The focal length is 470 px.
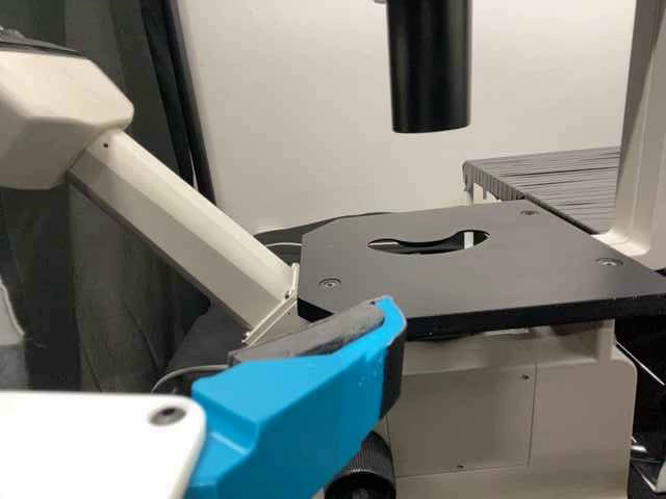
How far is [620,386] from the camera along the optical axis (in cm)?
26.3

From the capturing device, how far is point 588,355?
26.1 cm

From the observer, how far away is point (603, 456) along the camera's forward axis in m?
0.274

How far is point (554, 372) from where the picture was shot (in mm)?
260
